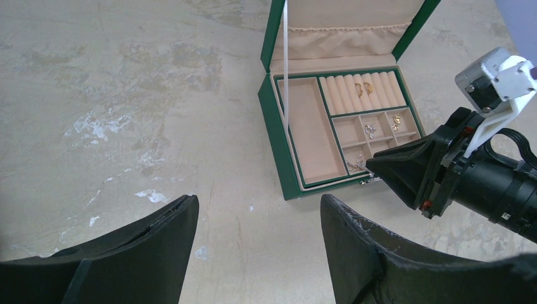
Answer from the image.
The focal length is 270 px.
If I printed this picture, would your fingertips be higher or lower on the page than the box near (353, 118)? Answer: lower
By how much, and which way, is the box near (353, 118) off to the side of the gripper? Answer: right 12.7cm
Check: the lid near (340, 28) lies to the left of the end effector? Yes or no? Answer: no
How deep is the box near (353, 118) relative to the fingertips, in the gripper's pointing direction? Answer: approx. 22.8cm
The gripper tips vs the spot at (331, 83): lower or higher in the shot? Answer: lower
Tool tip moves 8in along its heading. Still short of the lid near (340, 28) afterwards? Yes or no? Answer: yes
